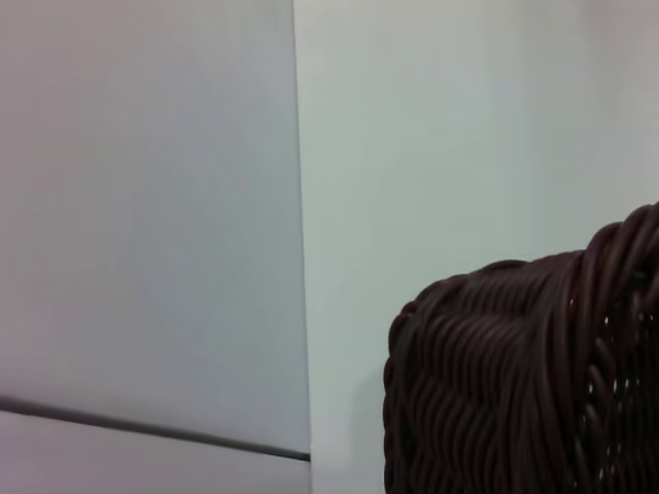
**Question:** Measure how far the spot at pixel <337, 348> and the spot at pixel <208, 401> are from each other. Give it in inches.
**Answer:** 5.0 inches

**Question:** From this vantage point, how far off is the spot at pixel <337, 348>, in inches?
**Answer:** 18.3 inches

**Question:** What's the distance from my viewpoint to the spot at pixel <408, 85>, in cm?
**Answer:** 50.8 centimeters

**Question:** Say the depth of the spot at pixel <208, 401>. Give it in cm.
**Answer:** 35.4 centimeters

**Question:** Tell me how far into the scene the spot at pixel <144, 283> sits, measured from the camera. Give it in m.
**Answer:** 0.329 meters

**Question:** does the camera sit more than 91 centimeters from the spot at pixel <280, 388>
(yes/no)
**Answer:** no

